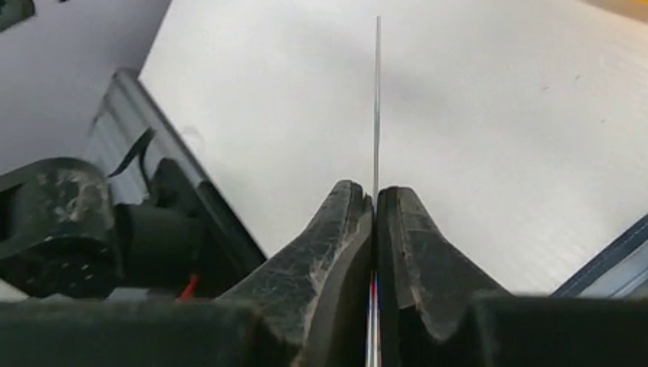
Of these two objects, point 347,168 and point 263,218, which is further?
point 263,218

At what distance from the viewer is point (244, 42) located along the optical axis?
0.527 m

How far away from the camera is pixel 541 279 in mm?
289

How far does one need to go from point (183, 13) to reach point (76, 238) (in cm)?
29.7

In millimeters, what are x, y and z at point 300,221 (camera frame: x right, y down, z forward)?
(-14, 25, 432)

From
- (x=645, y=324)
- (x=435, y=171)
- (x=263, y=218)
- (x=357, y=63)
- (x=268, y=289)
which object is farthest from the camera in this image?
(x=263, y=218)

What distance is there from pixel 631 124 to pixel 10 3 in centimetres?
24.1

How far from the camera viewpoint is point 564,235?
0.928ft

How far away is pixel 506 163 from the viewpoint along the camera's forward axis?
312 mm

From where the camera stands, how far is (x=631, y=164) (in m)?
0.262

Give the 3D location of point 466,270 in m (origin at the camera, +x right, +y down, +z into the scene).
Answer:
(0.020, 0.012, 0.089)

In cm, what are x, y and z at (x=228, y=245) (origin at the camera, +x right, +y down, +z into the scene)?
(-6.8, 4.5, 47.4)

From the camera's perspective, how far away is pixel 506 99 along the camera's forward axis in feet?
1.040

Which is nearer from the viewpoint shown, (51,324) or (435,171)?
(51,324)

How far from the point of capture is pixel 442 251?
9.8cm

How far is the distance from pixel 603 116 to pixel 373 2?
0.189 m

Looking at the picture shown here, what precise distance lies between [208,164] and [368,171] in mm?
197

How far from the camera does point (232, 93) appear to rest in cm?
53.0

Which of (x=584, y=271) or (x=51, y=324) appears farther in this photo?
(x=584, y=271)

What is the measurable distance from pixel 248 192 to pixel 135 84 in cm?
26.0

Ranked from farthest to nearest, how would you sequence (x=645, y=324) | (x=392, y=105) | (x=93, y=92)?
1. (x=93, y=92)
2. (x=392, y=105)
3. (x=645, y=324)

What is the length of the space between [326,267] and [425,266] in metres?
0.014

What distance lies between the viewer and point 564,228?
283 mm
